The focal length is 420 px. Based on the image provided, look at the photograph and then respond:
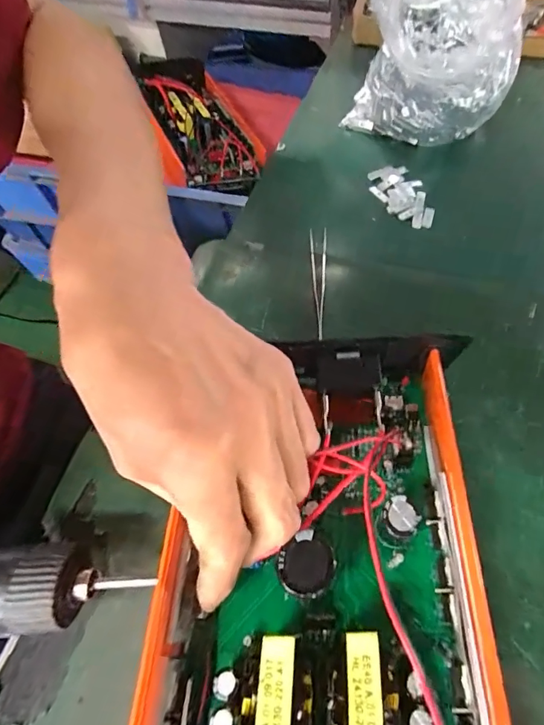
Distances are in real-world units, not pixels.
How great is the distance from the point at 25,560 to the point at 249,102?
33.14 inches

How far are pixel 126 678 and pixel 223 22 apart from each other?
0.880 m

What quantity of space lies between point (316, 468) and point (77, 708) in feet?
0.478

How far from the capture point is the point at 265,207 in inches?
23.51

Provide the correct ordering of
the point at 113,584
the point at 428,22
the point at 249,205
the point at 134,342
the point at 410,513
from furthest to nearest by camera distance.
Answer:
1. the point at 249,205
2. the point at 428,22
3. the point at 113,584
4. the point at 410,513
5. the point at 134,342

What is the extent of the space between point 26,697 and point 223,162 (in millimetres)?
644

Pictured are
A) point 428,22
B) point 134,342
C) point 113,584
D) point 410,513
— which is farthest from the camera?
point 428,22

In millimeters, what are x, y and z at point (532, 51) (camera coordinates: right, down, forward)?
(346, -414, 457)

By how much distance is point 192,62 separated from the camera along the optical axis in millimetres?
737

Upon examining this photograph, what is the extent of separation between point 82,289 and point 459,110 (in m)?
0.354

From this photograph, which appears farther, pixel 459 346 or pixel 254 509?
pixel 459 346

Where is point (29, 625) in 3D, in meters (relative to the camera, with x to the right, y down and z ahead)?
(-0.097, 0.106, 0.207)

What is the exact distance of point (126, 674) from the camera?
221 millimetres

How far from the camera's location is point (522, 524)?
0.218 m

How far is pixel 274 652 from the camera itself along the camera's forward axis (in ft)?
0.569

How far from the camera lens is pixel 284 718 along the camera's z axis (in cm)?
16.4

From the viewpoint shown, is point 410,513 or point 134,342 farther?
point 410,513

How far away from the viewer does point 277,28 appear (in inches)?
26.56

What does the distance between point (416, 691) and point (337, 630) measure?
1.62 inches

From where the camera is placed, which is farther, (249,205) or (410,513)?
(249,205)

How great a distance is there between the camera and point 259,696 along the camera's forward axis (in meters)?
0.168

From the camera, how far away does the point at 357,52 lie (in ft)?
1.757

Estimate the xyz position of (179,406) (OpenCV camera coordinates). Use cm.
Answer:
(-2.9, 1.3, 15.1)
